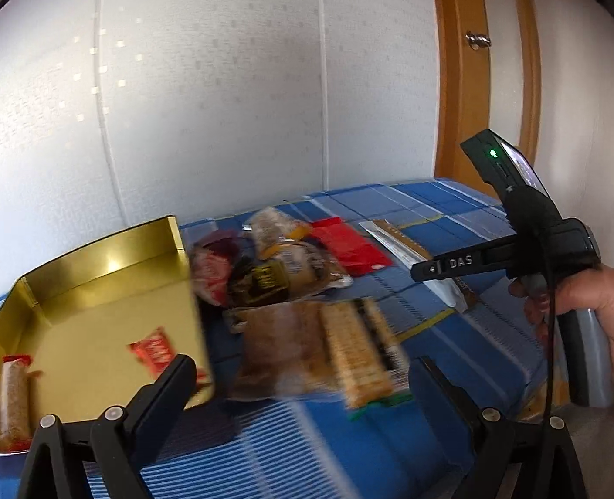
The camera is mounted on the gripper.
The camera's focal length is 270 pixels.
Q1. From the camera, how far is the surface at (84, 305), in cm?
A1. Estimated at 23.7 centimeters.

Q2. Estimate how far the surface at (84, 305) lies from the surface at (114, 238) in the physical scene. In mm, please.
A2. Around 96 millimeters.

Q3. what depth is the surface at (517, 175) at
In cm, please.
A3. The surface at (517, 175) sits about 12.9 centimeters away.

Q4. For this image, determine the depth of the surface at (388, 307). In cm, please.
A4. Its depth is about 23.5 centimeters.

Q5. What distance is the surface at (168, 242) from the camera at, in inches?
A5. Approximately 12.8 inches.

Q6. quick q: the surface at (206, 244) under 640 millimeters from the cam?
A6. yes

